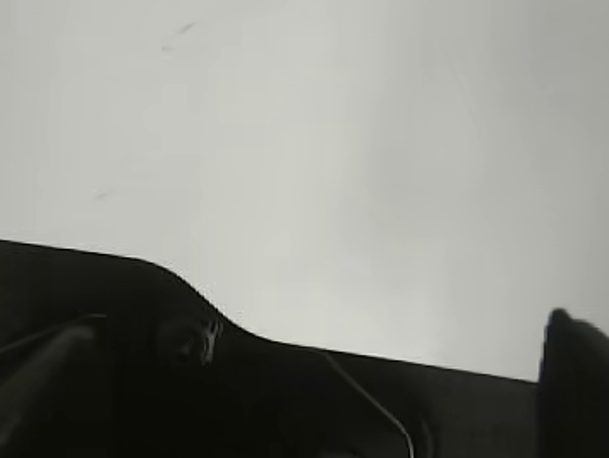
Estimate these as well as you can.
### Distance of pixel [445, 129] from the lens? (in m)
0.33 m

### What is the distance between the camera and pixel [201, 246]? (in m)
0.35 m

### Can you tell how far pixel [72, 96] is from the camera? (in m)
0.36 m

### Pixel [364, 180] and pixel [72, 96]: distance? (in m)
0.13 m

